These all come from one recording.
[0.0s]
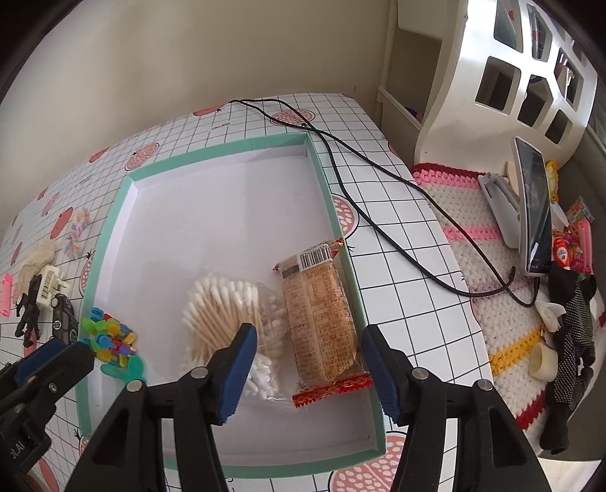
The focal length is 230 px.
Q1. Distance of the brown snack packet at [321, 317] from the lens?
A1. ~12.7 cm

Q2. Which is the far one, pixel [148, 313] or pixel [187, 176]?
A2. pixel [187, 176]

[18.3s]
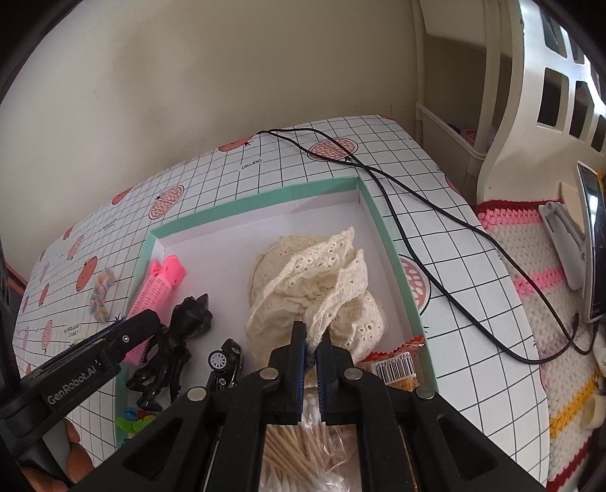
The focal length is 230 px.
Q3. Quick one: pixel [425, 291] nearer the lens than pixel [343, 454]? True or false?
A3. false

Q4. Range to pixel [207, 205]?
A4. ~26.7 cm

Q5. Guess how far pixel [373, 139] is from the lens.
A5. ~28.6 cm

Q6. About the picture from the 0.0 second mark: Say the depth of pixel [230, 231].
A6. ~19.7 cm

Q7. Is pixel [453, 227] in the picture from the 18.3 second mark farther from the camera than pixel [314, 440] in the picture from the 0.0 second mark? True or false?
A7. true

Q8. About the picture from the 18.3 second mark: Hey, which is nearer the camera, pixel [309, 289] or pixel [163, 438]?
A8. pixel [163, 438]

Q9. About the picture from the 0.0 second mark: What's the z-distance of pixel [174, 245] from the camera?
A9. ~19.1 cm

